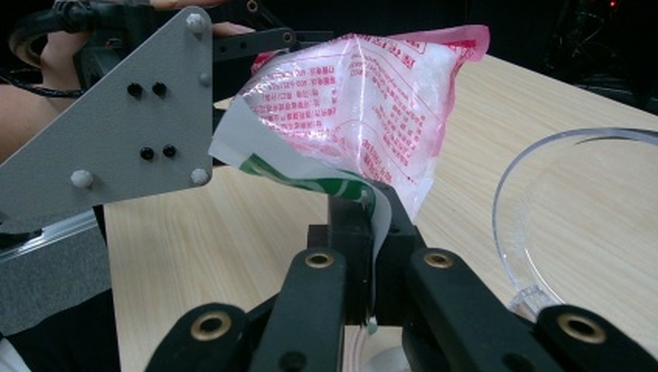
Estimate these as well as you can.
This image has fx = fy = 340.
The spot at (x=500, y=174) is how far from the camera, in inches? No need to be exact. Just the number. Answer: 14
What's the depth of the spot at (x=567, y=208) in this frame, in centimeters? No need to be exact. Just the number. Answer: 31
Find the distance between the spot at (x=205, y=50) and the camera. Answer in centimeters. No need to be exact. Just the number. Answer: 11
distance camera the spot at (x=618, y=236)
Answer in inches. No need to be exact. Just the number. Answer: 11
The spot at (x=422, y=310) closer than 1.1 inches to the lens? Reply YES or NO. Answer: NO
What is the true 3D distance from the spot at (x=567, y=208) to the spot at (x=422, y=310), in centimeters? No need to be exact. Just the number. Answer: 32
